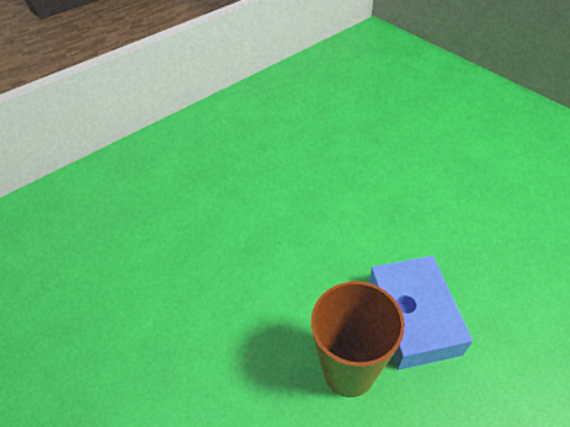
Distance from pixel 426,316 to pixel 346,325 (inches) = 3
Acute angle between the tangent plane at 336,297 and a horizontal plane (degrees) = 83
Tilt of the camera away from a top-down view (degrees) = 42
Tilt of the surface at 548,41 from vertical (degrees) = 0
